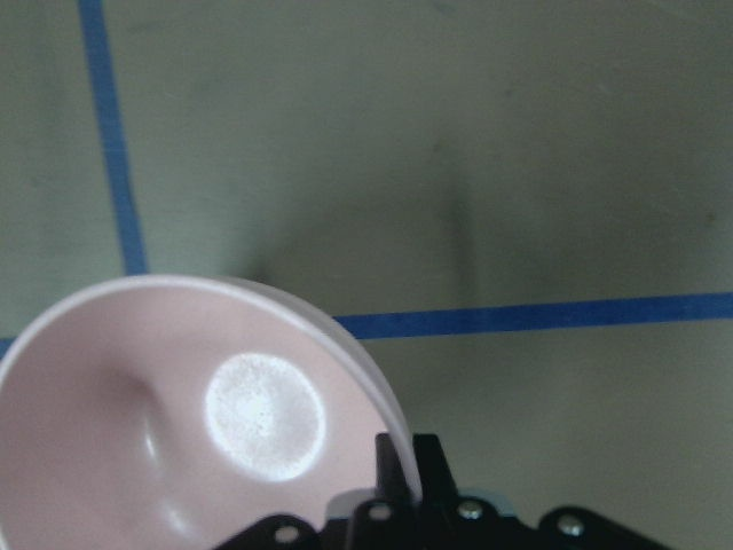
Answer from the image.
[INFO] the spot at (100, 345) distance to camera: 15 cm
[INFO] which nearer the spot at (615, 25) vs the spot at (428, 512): The spot at (428, 512)
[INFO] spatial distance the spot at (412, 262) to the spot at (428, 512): 11 cm
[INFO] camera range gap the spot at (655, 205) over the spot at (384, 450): 5 cm
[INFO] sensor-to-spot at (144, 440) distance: 17 cm
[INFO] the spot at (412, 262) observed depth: 20 cm
